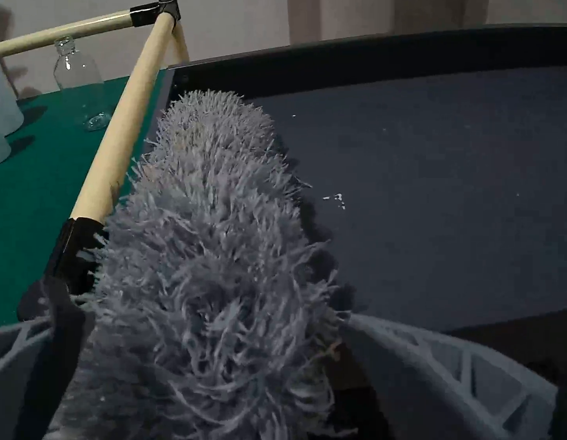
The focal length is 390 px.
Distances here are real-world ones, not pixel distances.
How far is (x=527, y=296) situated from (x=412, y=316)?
0.081 m

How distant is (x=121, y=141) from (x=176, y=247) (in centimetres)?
16.9

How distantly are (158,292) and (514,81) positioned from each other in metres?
0.483

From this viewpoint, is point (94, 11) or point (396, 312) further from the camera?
point (94, 11)

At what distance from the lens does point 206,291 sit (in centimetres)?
14.7

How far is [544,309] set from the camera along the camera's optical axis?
0.249 metres

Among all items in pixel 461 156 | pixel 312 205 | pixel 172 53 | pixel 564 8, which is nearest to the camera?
pixel 312 205

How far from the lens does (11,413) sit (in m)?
0.066

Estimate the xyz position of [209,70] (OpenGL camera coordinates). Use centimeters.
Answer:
(-8.0, 17.0, -41.9)

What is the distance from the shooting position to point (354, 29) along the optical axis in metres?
1.672

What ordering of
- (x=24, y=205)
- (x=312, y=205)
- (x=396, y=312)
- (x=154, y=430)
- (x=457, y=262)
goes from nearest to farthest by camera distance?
(x=154, y=430) < (x=396, y=312) < (x=457, y=262) < (x=312, y=205) < (x=24, y=205)

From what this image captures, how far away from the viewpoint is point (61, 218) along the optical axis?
405 millimetres

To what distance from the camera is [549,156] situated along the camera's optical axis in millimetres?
355

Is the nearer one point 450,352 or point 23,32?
point 450,352

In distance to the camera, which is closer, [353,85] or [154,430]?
[154,430]

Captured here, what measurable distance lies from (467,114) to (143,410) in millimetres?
417

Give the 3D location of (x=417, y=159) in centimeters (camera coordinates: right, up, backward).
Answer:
(12.5, 5.5, -36.3)

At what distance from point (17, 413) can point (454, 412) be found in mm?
87

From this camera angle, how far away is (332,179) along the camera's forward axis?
351 millimetres

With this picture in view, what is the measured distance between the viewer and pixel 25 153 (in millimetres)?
513

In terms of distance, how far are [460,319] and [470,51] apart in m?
0.345

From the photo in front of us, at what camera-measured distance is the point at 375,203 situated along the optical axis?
0.328m

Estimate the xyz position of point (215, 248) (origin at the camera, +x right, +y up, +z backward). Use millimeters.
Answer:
(-28, -12, -161)
